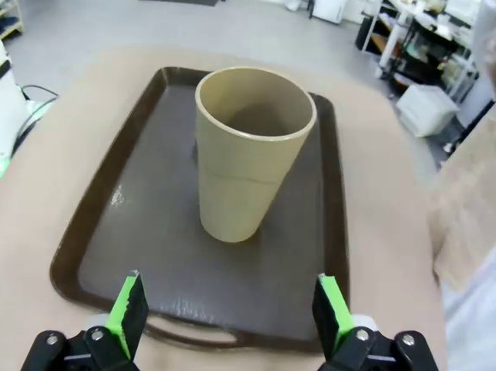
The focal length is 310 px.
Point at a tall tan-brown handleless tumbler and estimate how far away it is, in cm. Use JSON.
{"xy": [257, 117], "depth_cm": 26.4}
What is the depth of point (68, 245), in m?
0.28
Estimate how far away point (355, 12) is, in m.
3.17
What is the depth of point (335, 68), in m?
2.37
